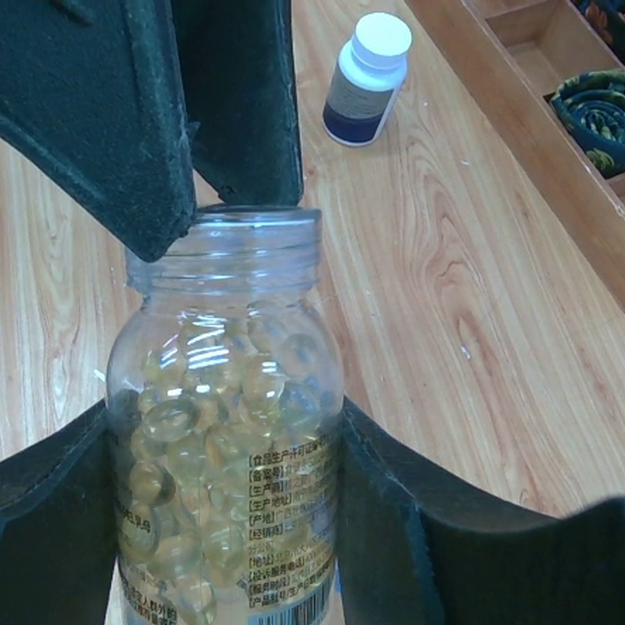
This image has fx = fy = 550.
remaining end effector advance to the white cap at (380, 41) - 30.5cm.
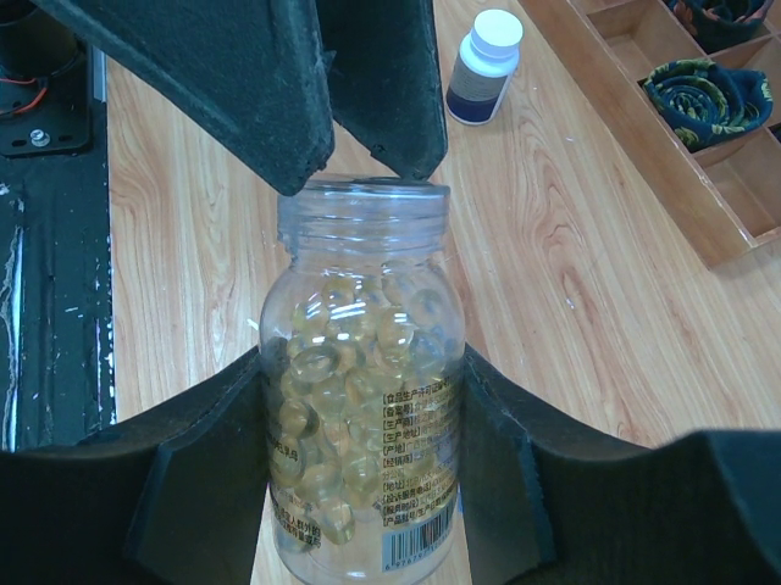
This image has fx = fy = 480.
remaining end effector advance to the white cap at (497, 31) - 30.8cm.
